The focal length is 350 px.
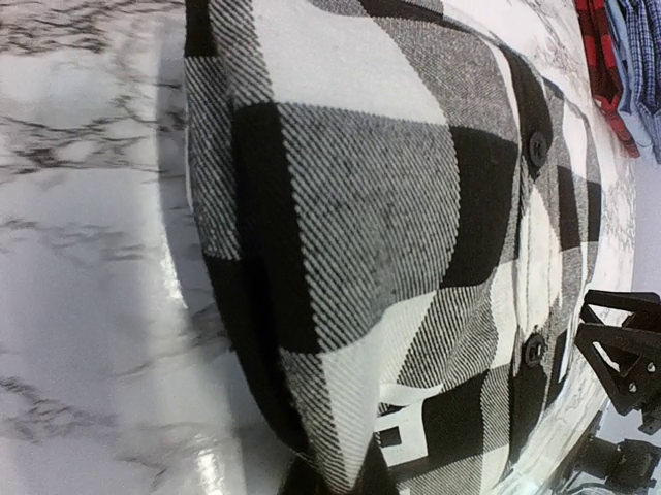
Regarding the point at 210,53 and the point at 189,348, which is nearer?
the point at 210,53

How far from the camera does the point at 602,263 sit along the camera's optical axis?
0.316 meters

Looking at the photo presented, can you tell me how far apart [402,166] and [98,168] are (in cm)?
7.5

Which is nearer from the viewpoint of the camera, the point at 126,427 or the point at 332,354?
the point at 332,354

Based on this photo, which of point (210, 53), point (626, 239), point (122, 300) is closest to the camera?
point (210, 53)

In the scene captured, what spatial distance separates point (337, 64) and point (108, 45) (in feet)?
0.216

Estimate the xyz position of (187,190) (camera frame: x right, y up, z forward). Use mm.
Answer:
(-41, 17, 88)

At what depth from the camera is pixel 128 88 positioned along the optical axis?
2.96 inches

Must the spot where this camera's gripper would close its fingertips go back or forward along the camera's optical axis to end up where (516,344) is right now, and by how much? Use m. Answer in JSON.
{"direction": "forward", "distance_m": 0.023}

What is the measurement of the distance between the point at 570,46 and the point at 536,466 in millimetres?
430

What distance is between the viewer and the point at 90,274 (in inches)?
2.97

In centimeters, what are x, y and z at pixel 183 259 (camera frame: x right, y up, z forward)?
(-4.2, -0.1, 9.0)

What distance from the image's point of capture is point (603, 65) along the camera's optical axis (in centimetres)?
26.3

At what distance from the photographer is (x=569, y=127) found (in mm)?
142

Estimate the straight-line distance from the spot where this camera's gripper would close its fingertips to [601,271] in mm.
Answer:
374

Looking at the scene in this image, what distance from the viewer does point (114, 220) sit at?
7.8cm

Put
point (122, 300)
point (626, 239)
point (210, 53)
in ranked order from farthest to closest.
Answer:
point (626, 239) → point (122, 300) → point (210, 53)

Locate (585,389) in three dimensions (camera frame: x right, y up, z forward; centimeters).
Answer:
(31.5, -17.1, 34.2)

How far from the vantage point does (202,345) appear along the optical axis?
94 millimetres

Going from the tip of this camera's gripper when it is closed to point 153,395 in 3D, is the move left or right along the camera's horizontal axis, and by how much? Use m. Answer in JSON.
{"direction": "left", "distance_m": 0.055}

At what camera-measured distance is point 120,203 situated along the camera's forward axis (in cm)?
7.8

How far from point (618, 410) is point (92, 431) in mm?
302

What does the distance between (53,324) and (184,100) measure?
2.80 inches

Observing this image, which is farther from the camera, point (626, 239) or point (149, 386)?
point (626, 239)

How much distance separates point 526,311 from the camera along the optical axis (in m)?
0.117

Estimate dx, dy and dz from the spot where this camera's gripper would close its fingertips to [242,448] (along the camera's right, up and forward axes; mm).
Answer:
(-33, -13, 10)
